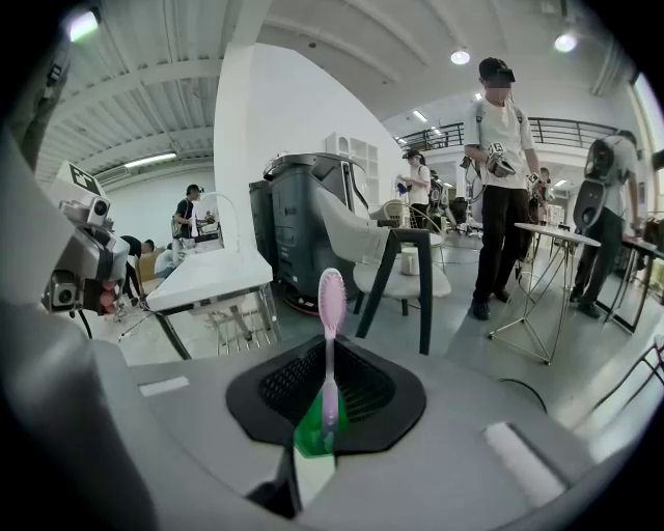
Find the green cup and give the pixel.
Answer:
(309, 437)

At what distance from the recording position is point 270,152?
1671 millimetres

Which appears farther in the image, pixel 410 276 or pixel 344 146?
pixel 344 146

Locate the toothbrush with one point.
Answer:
[330,312]

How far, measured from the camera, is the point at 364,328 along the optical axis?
531 millimetres

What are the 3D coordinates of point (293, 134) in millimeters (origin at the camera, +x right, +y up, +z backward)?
(-541, 1737, -1769)

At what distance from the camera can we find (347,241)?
0.499 metres

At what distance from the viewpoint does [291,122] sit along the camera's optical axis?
1707mm

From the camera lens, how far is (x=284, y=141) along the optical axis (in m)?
1.734

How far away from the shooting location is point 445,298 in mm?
1109

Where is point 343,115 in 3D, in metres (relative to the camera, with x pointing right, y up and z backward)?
(0.195, 2.510, -2.123)

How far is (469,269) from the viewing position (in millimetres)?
1568

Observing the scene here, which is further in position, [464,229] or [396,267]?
[464,229]

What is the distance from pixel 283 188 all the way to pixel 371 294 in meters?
0.858

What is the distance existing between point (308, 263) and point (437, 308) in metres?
0.979

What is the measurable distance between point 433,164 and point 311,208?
16.875 feet

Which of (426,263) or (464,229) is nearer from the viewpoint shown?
(426,263)

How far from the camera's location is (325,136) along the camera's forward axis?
2031mm

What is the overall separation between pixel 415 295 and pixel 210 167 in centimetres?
484.3
